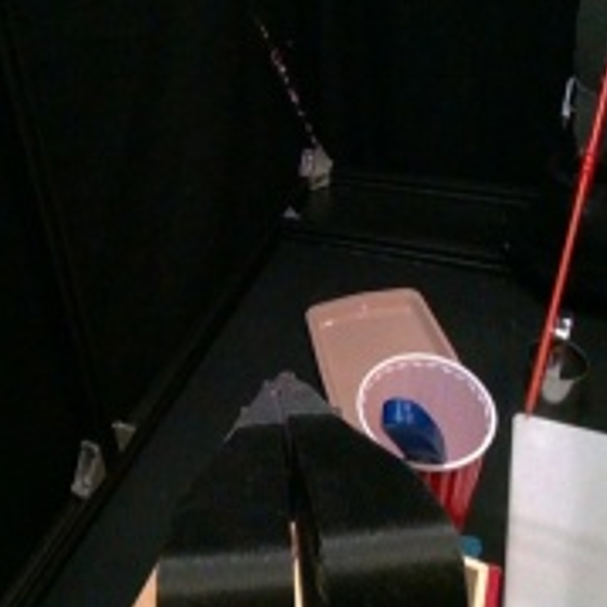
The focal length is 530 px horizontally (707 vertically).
The estimated depth of point (144,42) from the camera is 52.6 centimeters.
Depth comparison of point (259,306) and point (35,256): the farther is point (259,306).
Seen from the camera, of point (249,93) and point (310,208) the further one is point (310,208).
Of point (150,459) and point (354,218), nearest the camera position is point (150,459).
